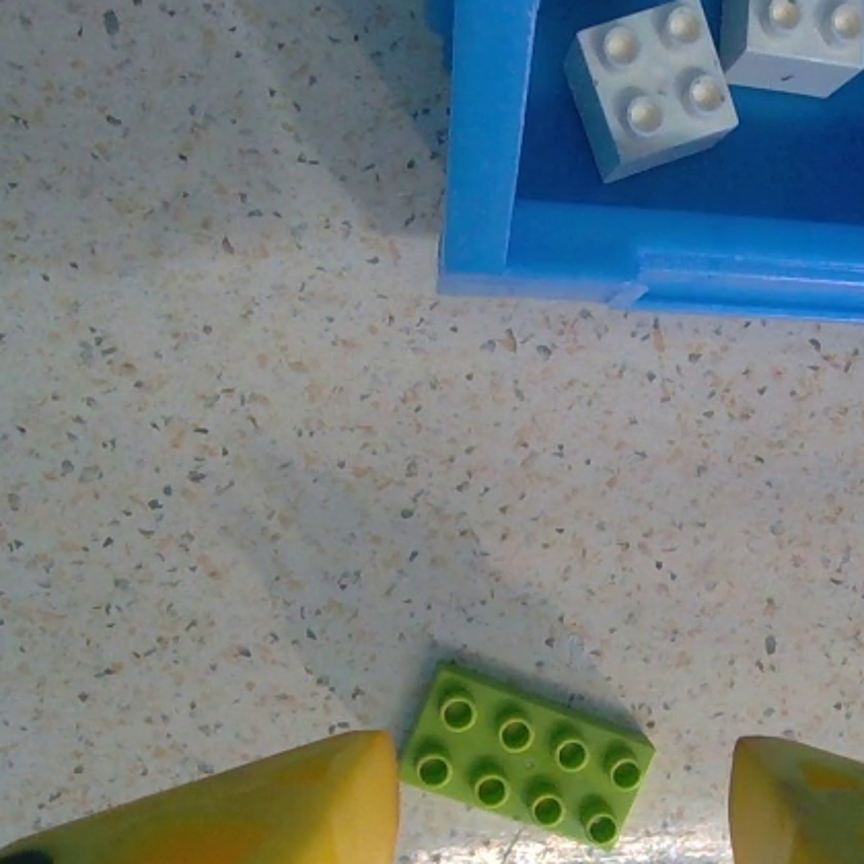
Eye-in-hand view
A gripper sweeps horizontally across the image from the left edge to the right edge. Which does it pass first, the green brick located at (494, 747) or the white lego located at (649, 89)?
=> the green brick
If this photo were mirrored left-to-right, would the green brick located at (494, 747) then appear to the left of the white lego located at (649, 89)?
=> no
